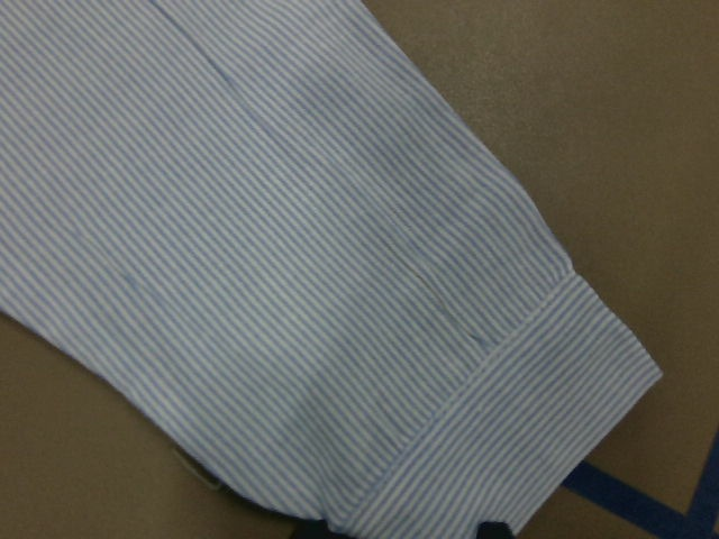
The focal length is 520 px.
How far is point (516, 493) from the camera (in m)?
0.15
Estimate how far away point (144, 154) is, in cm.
15.8
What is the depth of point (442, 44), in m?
0.18
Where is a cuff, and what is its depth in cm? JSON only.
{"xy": [553, 390], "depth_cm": 15.4}
